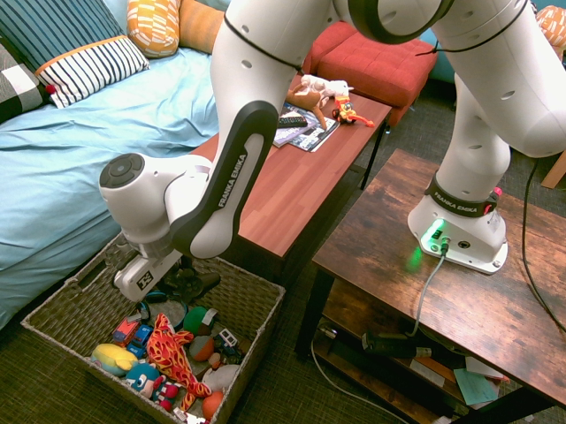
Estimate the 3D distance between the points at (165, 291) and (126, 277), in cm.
13.2
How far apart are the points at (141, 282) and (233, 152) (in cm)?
32.7
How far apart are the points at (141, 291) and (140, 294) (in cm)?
0.5
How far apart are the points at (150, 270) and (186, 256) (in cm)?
9.9
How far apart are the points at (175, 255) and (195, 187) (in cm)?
21.3
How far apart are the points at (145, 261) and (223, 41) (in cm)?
38.5
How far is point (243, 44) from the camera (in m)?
0.409
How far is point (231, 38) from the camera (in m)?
0.413
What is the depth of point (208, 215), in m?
0.476
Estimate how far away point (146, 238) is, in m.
0.561
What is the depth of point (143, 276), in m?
0.618
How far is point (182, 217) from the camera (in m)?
0.493
